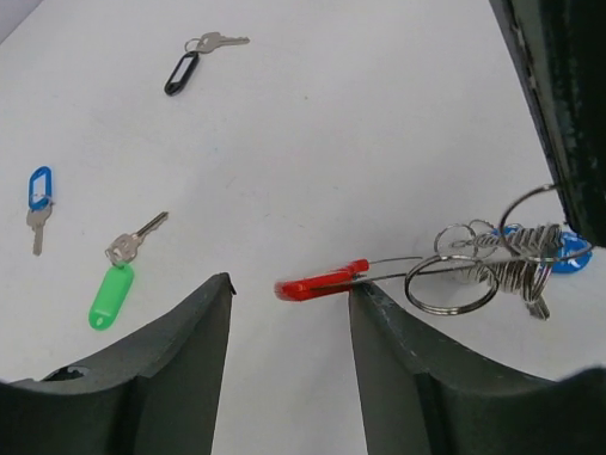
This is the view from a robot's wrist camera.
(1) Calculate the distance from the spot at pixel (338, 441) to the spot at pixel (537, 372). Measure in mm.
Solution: 100 millimeters.
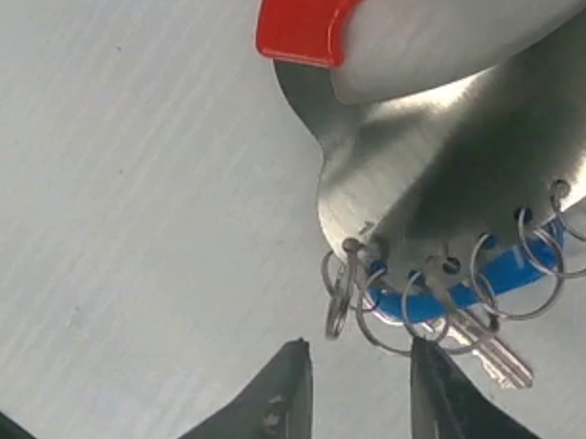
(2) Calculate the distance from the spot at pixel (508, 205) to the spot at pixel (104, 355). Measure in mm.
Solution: 120 millimeters.
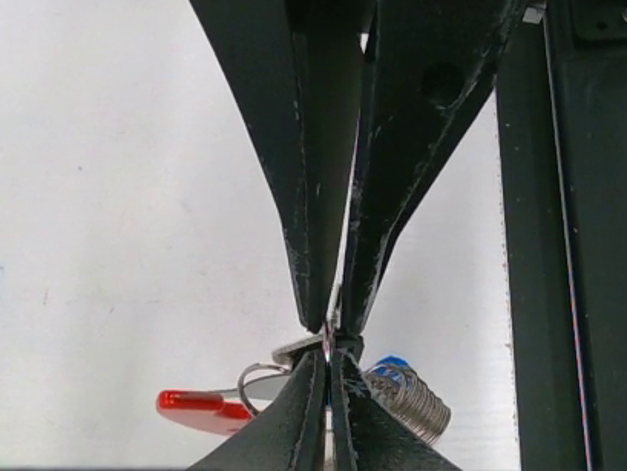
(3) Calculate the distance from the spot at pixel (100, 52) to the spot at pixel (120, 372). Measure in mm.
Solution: 221 millimeters.
